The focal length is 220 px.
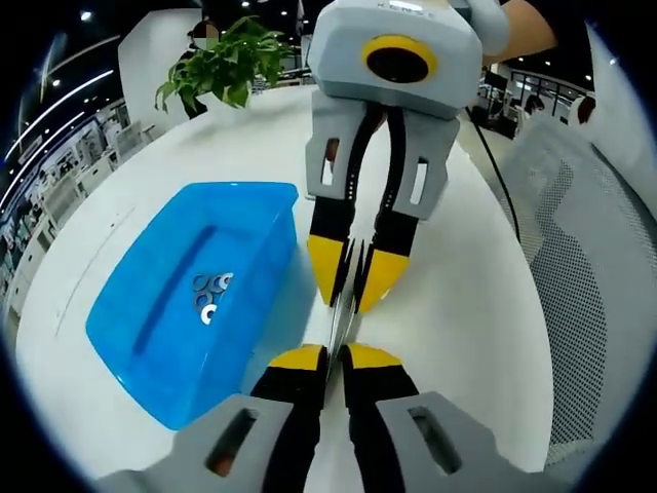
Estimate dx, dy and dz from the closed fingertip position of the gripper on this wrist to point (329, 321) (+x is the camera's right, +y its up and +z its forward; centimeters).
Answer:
(-0.6, 1.0, 1.9)

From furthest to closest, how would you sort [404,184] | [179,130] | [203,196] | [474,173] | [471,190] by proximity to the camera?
1. [179,130]
2. [474,173]
3. [471,190]
4. [203,196]
5. [404,184]

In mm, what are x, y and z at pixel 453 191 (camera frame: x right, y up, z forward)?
(151, 70, 237)

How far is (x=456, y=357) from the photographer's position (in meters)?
0.110

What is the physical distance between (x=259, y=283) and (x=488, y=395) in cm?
16.6

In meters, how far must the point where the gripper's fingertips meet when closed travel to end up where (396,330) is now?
0.040

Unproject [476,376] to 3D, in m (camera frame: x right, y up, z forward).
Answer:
(0.093, -0.083, 0.098)

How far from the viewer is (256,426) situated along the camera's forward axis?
0.042 metres

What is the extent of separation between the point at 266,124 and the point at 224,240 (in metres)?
0.421

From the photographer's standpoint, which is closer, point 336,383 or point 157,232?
point 336,383

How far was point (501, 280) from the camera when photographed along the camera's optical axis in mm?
146

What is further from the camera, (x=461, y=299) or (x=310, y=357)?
(x=461, y=299)

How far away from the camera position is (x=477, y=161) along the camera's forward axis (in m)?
2.179

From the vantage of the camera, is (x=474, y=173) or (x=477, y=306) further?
(x=474, y=173)

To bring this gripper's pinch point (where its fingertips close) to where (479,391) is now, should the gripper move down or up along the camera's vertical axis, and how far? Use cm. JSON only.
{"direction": "down", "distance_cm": 3.3}

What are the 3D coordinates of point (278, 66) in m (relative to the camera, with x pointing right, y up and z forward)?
(-0.151, 0.503, 0.432)

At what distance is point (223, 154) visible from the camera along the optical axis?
349mm

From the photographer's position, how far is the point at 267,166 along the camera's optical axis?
0.947ft

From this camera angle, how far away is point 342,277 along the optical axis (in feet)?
0.429

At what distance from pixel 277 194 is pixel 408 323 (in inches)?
5.07

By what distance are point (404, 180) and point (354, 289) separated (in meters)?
0.073

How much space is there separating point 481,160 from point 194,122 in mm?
3085

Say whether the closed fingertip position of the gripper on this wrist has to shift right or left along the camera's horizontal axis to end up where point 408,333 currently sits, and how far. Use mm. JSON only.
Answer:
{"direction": "right", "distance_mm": 45}

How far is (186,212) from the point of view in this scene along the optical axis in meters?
0.167

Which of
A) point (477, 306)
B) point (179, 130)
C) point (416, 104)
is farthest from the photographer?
point (179, 130)

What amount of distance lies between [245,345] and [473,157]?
10.295 ft

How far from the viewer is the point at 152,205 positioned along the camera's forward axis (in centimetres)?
24.8
